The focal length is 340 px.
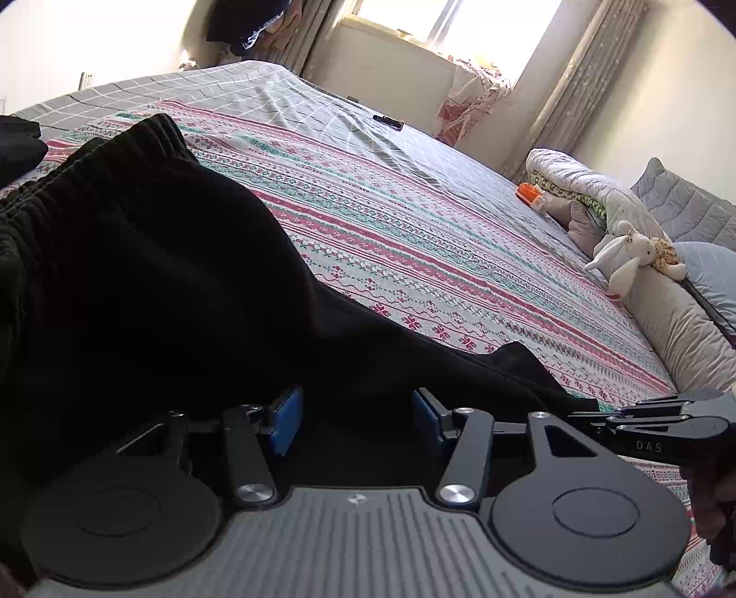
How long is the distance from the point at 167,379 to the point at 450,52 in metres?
2.780

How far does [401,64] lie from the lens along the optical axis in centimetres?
193.8

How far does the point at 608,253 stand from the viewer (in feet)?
2.576

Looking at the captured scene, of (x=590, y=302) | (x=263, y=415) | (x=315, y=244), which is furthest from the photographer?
(x=590, y=302)

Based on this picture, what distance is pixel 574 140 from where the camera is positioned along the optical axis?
2.007 m

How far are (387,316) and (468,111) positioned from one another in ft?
7.839

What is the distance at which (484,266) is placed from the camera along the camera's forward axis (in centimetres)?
44.9

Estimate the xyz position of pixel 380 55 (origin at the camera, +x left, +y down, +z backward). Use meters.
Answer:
(-0.157, -1.813, -1.904)

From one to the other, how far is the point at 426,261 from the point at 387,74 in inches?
90.62

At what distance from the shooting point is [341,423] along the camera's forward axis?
161 mm

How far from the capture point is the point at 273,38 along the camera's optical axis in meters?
1.677

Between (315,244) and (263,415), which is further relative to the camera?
(315,244)

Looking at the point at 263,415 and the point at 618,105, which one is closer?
the point at 263,415

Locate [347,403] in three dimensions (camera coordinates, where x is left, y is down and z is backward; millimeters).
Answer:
(5, 43, -162)

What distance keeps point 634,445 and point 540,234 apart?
2.672ft

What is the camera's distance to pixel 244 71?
37.65 inches

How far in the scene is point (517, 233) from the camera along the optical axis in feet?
2.294

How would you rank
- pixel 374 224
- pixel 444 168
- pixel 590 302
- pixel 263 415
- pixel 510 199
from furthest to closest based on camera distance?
pixel 510 199
pixel 444 168
pixel 590 302
pixel 374 224
pixel 263 415

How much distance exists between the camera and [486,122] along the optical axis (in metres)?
2.095

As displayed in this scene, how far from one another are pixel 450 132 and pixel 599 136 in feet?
3.886

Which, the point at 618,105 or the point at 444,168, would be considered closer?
the point at 444,168

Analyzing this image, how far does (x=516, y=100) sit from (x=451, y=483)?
276.7 centimetres

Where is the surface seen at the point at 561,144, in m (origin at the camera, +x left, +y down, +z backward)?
(-1.523, -1.271, -2.012)
